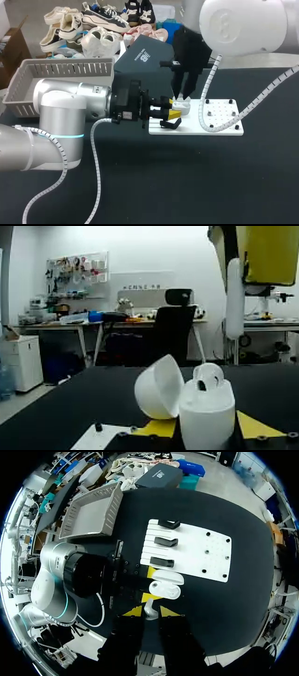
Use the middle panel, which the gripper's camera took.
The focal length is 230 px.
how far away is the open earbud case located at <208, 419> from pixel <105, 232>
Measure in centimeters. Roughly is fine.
approx 362 centimeters
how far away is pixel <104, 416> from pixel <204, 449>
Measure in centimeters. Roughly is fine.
approx 35 centimeters
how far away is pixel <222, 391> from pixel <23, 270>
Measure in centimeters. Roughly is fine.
approx 404 centimeters
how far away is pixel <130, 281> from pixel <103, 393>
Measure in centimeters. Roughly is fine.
approx 285 centimeters
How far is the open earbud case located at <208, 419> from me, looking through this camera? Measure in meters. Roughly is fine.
That's 0.09 meters.
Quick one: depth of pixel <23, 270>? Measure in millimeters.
3338 millimeters.
